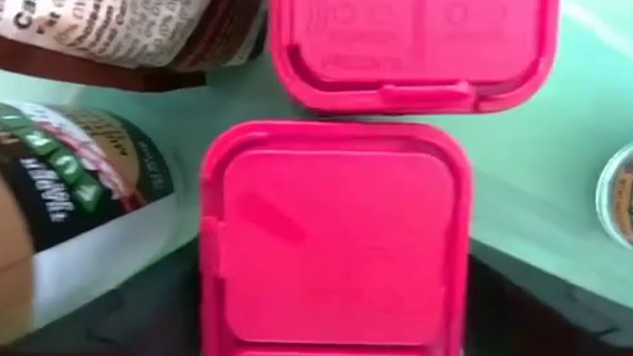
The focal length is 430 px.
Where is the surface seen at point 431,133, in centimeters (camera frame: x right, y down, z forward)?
(1.9, -0.7, 7.3)

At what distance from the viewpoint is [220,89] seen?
0.149 meters

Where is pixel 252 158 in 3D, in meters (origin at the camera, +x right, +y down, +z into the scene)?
(-0.011, -0.003, 0.072)

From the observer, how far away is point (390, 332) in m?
0.076

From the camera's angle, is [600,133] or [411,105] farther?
[600,133]

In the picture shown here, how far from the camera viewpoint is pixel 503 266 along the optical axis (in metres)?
0.085

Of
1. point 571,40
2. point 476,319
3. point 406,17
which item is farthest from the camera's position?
point 571,40

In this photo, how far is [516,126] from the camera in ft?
0.502

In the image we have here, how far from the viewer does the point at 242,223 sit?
0.241ft

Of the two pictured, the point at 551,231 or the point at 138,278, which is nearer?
the point at 138,278

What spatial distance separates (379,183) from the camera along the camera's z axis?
0.073 metres

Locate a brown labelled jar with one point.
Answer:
(19, 211)

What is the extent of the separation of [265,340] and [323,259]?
0.018 m

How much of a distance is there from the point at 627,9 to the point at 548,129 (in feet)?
0.151

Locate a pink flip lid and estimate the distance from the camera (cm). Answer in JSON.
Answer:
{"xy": [330, 265], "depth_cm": 7.4}

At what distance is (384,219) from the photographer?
0.241 ft

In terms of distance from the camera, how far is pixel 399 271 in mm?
75

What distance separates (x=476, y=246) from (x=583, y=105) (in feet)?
0.293

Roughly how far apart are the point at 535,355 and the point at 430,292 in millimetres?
19
